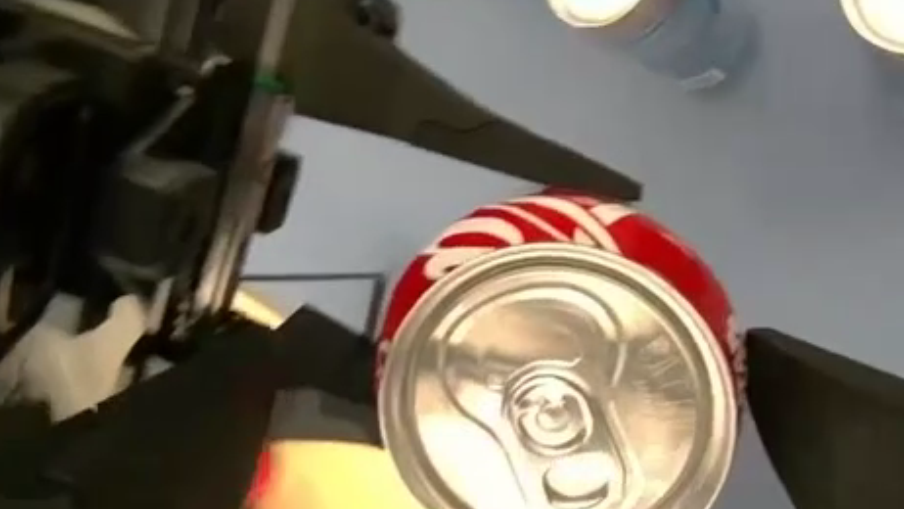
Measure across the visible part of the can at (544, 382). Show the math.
Physical span ≈ 5.6 cm
Opposite edges: (380, 382), (742, 382)
Span in pixels = 742 - 380 = 362 px
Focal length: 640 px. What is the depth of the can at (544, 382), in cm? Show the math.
Depth = focal length * physical span / span in pixels = 640 * 5.6 / 362 = 9.9 cm
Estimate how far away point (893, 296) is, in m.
0.333
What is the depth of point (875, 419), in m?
0.076
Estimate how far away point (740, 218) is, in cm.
38.6
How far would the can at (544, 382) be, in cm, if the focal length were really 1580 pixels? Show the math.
Depth = focal length * physical span / span in pixels = 1580 * 5.6 / 362 = 24.4 cm
